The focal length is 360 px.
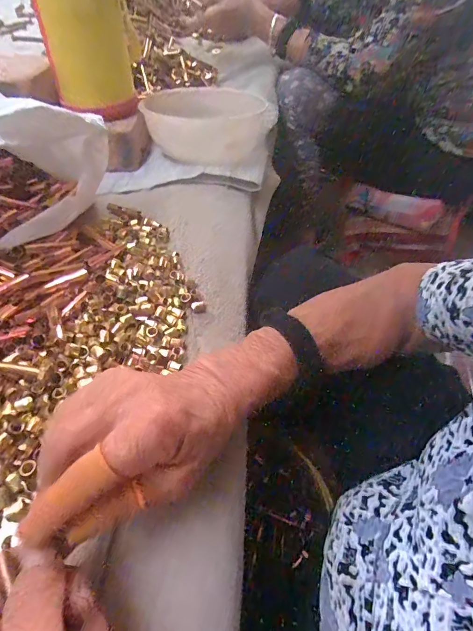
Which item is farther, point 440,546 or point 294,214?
point 294,214

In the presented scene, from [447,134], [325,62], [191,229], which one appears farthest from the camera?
[447,134]

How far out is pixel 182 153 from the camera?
43.4 cm

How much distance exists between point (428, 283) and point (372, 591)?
229 millimetres

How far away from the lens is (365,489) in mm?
310

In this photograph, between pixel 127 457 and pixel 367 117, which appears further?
pixel 367 117

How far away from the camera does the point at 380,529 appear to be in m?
0.28

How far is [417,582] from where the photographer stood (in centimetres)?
21.8

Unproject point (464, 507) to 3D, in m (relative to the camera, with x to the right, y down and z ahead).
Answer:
(0.136, 0.115, 0.214)

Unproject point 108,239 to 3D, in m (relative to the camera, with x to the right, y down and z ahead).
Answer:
(-0.134, -0.080, 0.376)

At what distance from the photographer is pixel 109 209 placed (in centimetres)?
41.6

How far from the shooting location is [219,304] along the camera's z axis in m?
0.34

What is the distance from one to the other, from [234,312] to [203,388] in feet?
0.42

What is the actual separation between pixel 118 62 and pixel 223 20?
0.42 meters

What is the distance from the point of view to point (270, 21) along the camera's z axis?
25.06 inches

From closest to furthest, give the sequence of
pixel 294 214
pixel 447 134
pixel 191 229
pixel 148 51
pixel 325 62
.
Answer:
1. pixel 191 229
2. pixel 148 51
3. pixel 325 62
4. pixel 447 134
5. pixel 294 214

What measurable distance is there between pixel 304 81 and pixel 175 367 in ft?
2.06

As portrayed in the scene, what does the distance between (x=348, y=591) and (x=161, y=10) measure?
100.4 cm

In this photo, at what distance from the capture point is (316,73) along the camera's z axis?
0.65m

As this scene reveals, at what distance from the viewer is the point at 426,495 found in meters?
0.25

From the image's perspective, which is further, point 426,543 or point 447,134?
point 447,134

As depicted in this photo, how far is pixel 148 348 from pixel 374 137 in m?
0.68

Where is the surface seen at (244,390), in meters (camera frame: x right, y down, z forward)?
(0.005, 0.050, 0.240)
